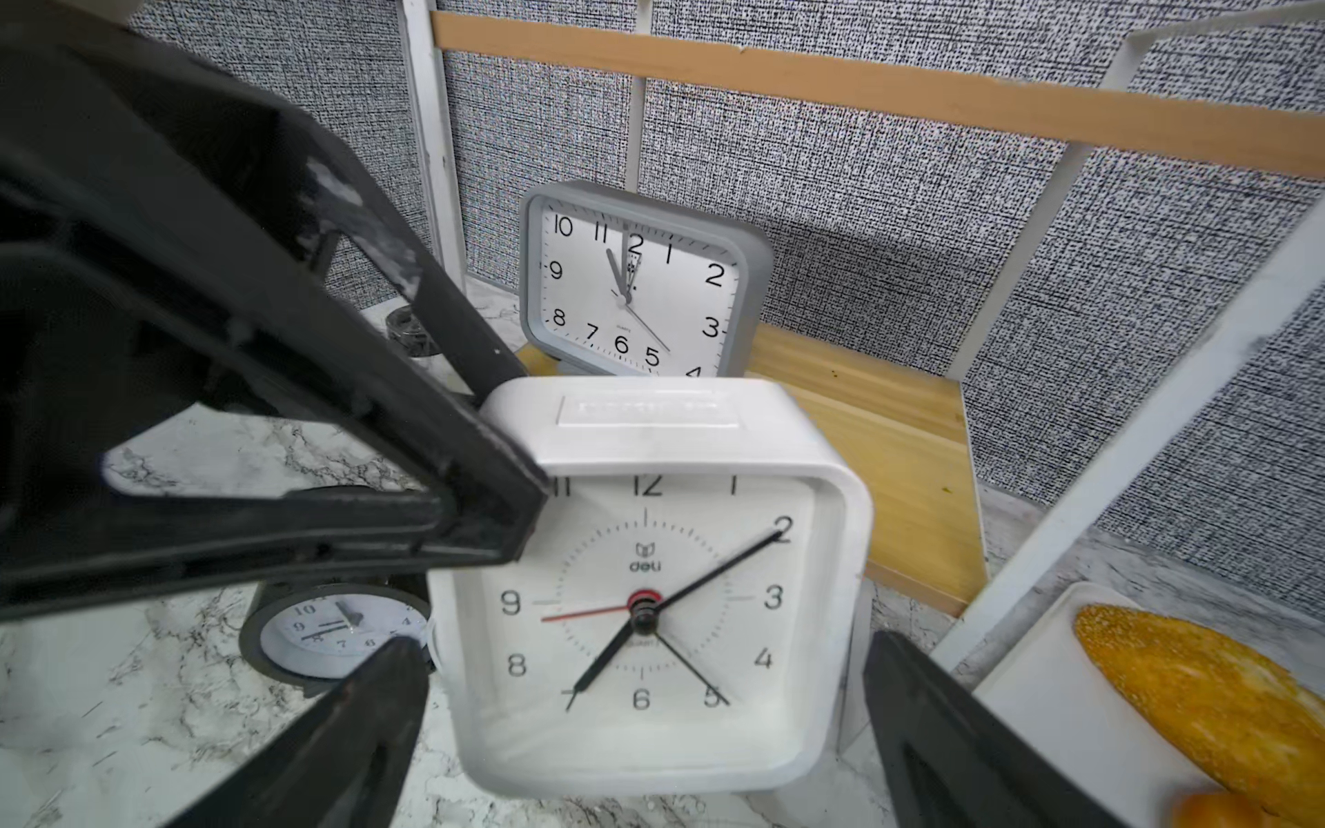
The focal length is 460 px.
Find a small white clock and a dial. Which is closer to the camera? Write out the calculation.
Small white clock: at (642, 657), depth ≈ 10.9 cm
Dial: at (637, 288), depth ≈ 27.2 cm
Comparison: 10.9 < 27.2
Answer: small white clock
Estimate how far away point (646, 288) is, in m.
0.27
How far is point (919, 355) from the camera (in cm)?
53.7
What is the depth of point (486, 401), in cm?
11.0
